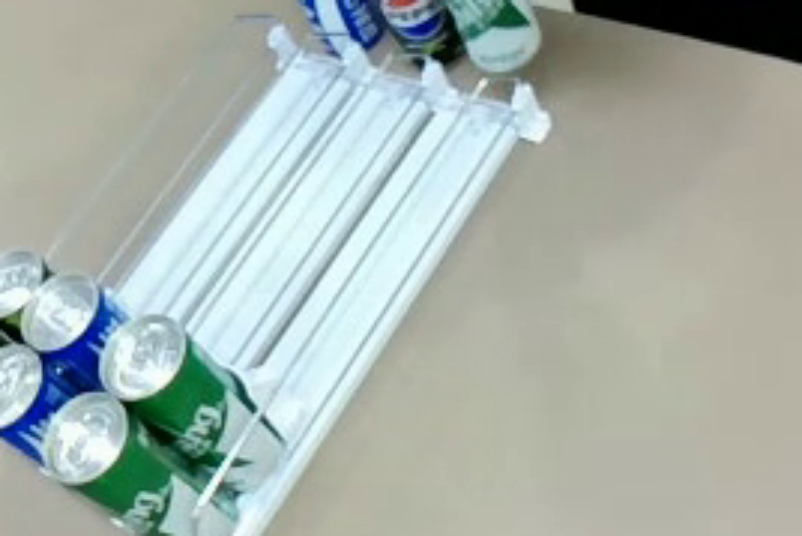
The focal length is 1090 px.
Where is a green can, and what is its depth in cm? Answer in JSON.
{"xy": [498, 22], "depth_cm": 69.4}
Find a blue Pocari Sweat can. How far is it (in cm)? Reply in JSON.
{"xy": [70, 318], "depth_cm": 59.7}
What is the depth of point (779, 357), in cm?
59.0
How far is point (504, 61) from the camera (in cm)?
72.3
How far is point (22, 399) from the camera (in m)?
0.577
